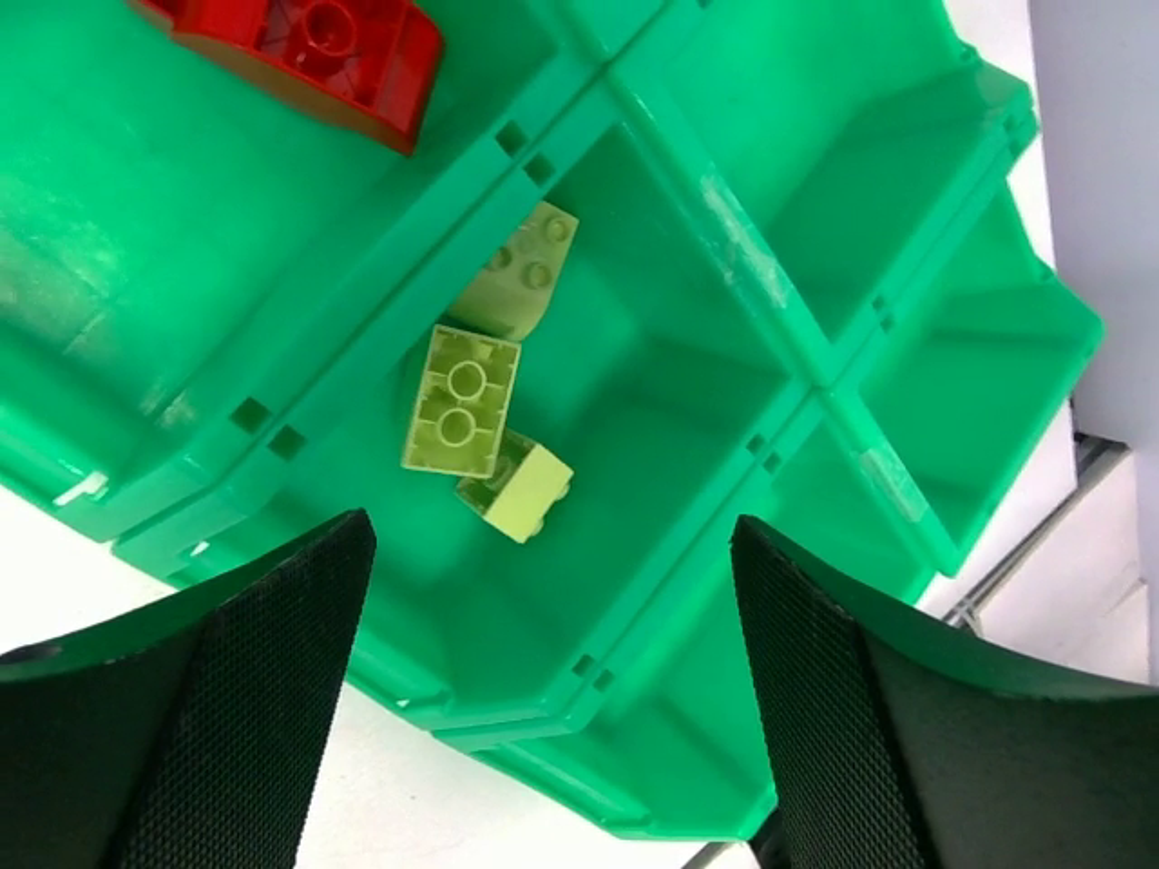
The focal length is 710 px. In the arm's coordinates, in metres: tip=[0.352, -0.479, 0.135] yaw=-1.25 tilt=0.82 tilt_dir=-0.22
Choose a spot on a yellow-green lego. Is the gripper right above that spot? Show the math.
Yellow-green lego: at (468, 372)
Spot straight below the gripper: (420, 441)
Error right in the picture ≈ 0.016 m
Error up in the picture ≈ 0.022 m
Picture right, in the arm's axes = (cos(yaw), sin(yaw)) = (cos(-1.25), sin(-1.25)) = (0.315, -0.949)
Picture up, in the arm's axes = (-sin(yaw), cos(yaw)) = (0.949, 0.315)
Move = error right * picture right + error up * picture up = 0.016 * (0.315, -0.949) + 0.022 * (0.949, 0.315) = (0.026, -0.008) m
Target = tip + move = (0.352, -0.479) + (0.026, -0.008) = (0.378, -0.487) m
Distance to move = sqrt(0.026^2 + (-0.008)^2) = 0.027 m
Lined up (within 0.02 m)? 0.027 >= 0.02, so no
